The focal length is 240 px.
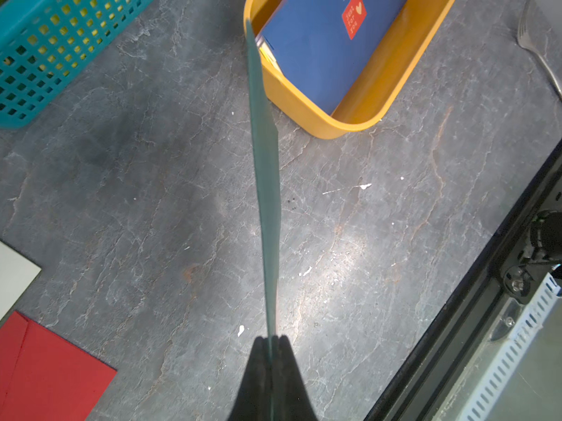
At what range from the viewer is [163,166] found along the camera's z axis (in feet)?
0.809

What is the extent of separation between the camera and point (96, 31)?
0.206 metres

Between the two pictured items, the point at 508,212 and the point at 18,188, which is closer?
the point at 18,188

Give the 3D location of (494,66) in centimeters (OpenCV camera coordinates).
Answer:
(31.5, -20.0, 36.8)

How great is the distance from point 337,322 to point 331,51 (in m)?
0.286

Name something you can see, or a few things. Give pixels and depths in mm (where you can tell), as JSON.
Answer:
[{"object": "dark green envelope", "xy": [265, 174]}, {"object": "orange-yellow storage box", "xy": [299, 105], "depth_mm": 232}]

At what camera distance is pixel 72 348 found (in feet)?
0.718

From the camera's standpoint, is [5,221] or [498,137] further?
[498,137]

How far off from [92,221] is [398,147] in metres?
0.367

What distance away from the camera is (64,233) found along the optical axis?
0.221 meters

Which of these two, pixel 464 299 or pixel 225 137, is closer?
pixel 225 137

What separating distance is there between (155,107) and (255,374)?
263 mm

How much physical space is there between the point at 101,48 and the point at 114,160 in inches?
4.09

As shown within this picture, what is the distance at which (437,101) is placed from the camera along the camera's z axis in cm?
34.0

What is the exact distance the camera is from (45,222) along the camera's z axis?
21.8cm

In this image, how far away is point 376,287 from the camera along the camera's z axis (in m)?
0.306

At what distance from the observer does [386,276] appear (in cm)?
31.0

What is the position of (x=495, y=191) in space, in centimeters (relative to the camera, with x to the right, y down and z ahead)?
(31.2, -2.6, 36.1)
